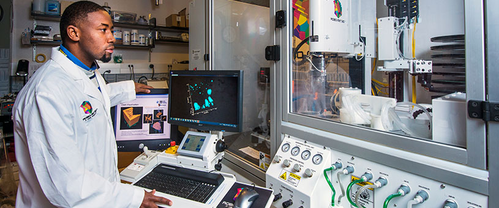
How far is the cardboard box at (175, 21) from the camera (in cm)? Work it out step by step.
Opposite edges: (165, 20), (185, 21)
Actual size ≈ 32.2 cm
Apparent size = √((185 - 165)² + (21 - 20)²) = 20 px
Focal length ≈ 270 px
Distance from the camera = focal length × actual size / apparent size = 270 × 32.2 / 20 = 434.7 cm
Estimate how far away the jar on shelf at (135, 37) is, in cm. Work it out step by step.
Opposite edges: (134, 29), (134, 44)
Actual size ≈ 23.1 cm
Apparent size = 44 - 29 = 15 px
Distance from the camera = focal length × actual size / apparent size = 270 × 23.1 / 15 = 415.8 cm
